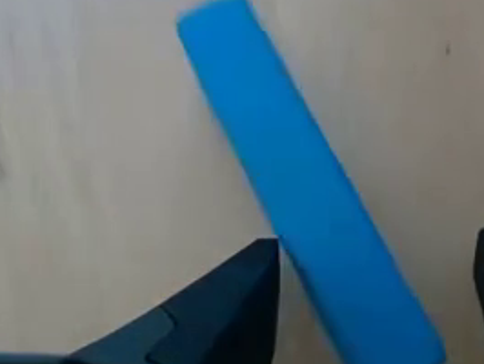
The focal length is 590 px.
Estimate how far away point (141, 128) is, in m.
0.130
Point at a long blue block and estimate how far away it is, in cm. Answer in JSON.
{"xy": [379, 326], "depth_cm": 9.3}
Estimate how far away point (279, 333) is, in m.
0.117
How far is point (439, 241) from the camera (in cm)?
12.2
